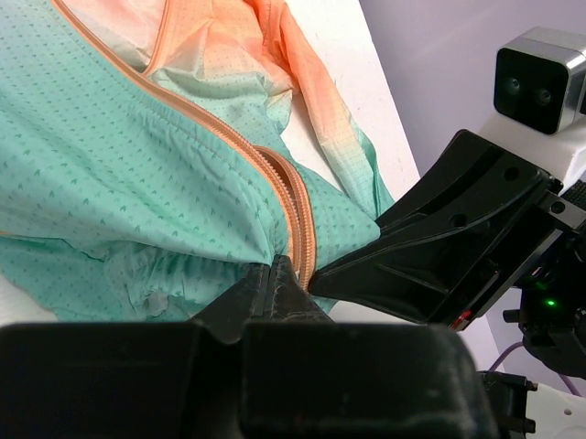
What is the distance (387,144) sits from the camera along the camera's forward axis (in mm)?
631

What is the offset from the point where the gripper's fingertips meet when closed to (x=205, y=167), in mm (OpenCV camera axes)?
(-29, -40, 5)

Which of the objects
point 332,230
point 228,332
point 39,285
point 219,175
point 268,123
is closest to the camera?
point 228,332

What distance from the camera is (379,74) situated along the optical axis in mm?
669

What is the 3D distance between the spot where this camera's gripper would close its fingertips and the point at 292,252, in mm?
15

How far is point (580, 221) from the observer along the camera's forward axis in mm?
162

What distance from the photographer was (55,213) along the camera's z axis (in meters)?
0.154

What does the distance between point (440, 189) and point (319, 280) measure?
0.264 ft

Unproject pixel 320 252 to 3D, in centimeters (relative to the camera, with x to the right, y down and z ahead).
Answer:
(1.6, 1.4, 16.9)

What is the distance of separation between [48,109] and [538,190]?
0.782 ft

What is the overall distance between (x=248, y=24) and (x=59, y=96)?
0.316 meters

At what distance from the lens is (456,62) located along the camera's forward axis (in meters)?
0.645

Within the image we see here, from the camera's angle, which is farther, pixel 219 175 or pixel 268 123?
pixel 268 123

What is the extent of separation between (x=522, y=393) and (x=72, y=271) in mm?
472

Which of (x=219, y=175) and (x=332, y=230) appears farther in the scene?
(x=332, y=230)

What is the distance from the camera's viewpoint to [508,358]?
27.37 inches

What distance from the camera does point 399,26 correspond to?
70.1 centimetres

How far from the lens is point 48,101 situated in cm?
17.6

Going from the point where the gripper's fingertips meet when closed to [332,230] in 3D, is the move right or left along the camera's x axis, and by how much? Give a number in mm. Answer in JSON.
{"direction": "right", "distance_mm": 27}

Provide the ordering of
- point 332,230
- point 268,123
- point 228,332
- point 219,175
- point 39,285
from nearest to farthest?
point 228,332, point 219,175, point 332,230, point 39,285, point 268,123

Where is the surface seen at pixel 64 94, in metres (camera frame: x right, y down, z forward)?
(-0.112, -0.065, 0.180)

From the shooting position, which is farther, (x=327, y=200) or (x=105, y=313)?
(x=105, y=313)

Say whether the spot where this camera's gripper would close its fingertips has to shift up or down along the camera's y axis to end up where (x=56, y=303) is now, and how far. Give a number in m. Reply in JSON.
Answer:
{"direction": "down", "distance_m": 0.040}

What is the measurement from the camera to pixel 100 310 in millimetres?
249

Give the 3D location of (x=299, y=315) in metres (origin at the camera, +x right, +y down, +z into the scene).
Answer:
(0.003, 0.021, 0.083)

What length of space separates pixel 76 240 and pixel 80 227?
20mm

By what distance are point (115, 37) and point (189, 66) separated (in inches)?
2.64
